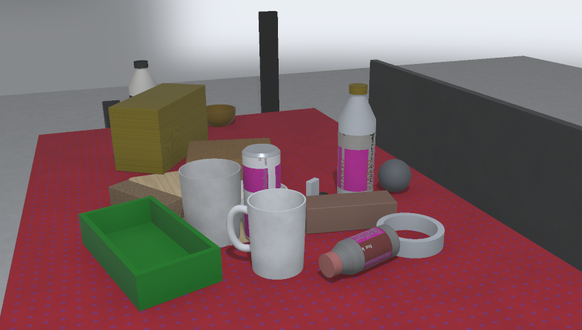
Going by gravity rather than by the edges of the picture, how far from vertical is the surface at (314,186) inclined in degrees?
0

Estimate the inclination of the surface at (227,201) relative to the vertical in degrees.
3

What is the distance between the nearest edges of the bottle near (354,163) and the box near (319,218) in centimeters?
6.2

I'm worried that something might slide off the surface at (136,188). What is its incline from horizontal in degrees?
0

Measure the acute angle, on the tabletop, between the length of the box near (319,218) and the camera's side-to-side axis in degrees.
9

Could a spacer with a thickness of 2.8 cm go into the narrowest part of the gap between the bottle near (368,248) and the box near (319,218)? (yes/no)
yes

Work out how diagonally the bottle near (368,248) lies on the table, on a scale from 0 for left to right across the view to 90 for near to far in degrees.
38

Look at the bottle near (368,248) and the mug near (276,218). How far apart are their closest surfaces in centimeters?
2.5

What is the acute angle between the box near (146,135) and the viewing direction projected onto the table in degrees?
14

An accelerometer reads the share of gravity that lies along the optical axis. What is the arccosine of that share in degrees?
70

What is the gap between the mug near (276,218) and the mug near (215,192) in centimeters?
3.5

